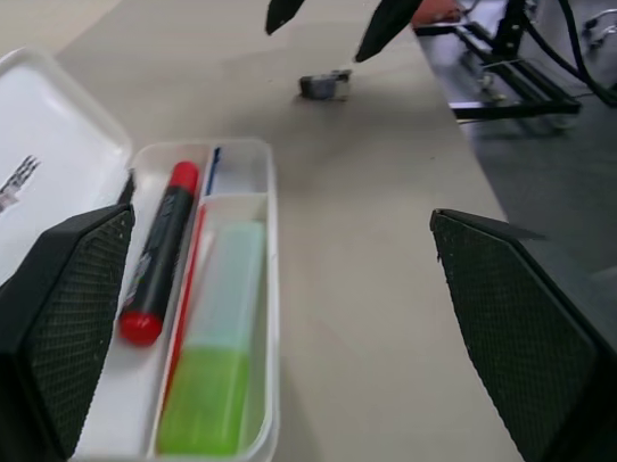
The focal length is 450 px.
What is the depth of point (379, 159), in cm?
27.5
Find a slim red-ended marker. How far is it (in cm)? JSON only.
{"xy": [146, 300], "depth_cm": 17.5}
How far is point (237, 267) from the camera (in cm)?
20.1
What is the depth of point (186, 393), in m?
0.151
